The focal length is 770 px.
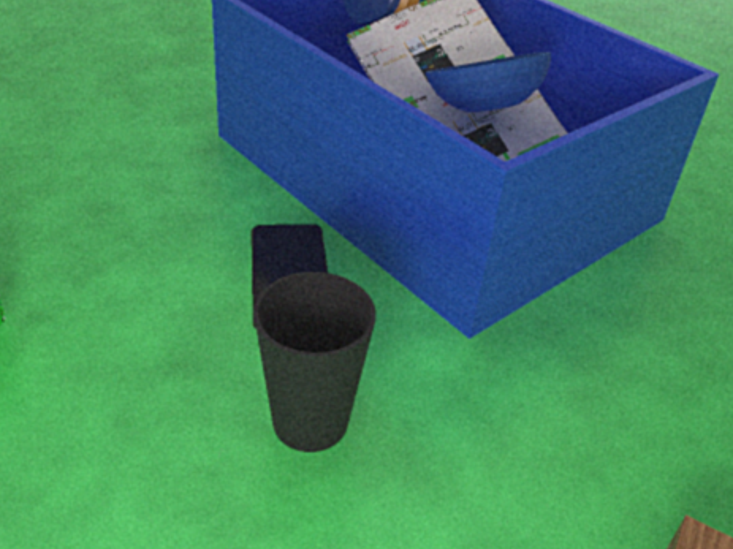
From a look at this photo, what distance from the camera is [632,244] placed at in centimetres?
77.8

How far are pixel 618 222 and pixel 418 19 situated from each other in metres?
0.29

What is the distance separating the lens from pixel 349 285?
20.98 inches

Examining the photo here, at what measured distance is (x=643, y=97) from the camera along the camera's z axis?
30.15 inches

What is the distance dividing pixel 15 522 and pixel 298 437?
186mm

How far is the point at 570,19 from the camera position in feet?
2.61

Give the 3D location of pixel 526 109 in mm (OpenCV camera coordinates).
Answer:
(157, -162, 750)

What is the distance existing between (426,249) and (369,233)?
0.255 feet

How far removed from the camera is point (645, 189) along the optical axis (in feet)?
2.41

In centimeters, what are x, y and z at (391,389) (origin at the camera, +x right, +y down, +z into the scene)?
(2.0, 9.0, 60.9)

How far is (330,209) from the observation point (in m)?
0.75

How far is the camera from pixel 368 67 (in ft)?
2.54

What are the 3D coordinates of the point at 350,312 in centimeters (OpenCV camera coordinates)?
(-1.1, 2.6, 54.2)

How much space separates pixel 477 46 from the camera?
77.6 cm

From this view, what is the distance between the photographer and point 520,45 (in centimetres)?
86.1
